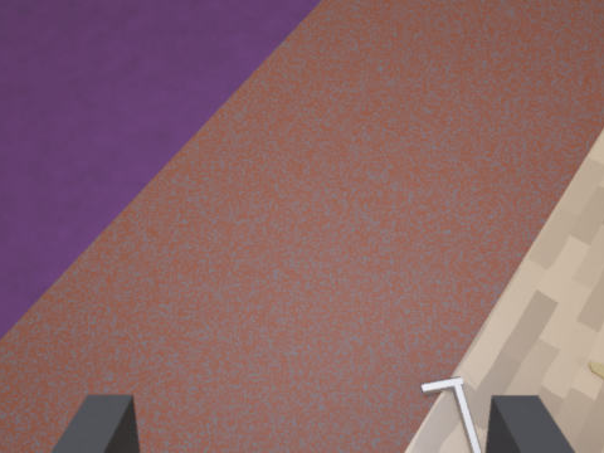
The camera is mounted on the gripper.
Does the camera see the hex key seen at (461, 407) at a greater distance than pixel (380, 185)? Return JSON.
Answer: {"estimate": false}
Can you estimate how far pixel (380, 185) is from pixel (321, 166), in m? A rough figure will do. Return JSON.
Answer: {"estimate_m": 0.04}
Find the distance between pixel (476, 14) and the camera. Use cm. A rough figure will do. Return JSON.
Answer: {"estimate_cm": 41}
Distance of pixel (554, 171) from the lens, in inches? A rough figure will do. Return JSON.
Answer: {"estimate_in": 13}
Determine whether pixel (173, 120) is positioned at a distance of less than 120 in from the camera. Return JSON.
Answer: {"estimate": true}
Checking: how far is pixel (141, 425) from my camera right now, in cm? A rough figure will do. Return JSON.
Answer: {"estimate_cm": 29}
